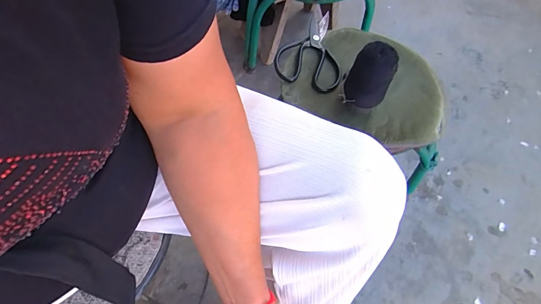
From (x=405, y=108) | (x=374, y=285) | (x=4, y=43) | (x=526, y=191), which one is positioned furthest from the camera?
(x=526, y=191)

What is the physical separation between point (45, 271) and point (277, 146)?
0.192m

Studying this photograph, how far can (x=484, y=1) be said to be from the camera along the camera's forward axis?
44.40 inches

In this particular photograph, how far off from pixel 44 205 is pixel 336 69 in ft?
1.739

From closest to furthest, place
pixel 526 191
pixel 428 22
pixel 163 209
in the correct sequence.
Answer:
pixel 163 209 → pixel 526 191 → pixel 428 22

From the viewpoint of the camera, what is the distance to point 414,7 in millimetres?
1104

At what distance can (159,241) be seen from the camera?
39.3 cm

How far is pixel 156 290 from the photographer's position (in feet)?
2.071

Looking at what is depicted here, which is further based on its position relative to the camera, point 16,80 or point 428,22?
point 428,22

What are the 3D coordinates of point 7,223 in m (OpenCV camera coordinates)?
(-0.115, 0.031, 0.144)

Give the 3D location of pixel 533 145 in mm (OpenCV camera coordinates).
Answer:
(656, -15, 826)

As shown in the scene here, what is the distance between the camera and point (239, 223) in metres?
0.289

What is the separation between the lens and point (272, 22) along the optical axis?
0.828 metres

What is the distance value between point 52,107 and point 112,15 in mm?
47

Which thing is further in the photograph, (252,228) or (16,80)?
(252,228)

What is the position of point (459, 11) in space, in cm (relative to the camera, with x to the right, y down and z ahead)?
(62.4, -46.5, 109.4)

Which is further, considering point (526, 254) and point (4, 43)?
point (526, 254)

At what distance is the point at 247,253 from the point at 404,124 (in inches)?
14.24

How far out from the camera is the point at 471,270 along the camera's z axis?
2.202ft

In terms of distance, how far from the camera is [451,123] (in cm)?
86.7

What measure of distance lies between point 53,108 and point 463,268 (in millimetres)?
765

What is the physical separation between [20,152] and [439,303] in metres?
0.725

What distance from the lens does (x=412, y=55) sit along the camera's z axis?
635 millimetres
